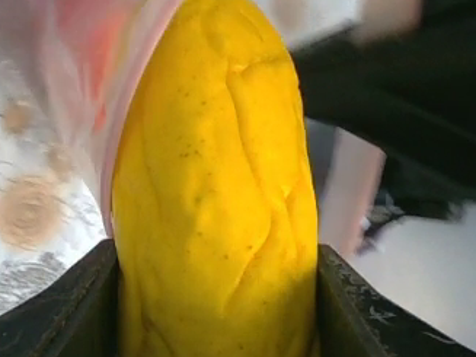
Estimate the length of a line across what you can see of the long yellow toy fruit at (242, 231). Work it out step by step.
Physical size: about 4.1 cm
Opposite edges: (115, 236), (316, 229)
Size in the image = sqrt((316 - 115)^2 + (236 - 229)^2) = 201 px
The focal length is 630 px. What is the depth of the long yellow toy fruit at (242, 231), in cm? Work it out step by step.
Depth = focal length * physical size / size in the image = 630 * 4.1 / 201 = 12.9 cm
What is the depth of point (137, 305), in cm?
12.4
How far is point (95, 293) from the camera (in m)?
0.107
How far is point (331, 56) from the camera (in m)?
0.183
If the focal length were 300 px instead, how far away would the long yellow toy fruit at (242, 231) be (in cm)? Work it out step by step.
Depth = focal length * physical size / size in the image = 300 * 4.1 / 201 = 6.1 cm
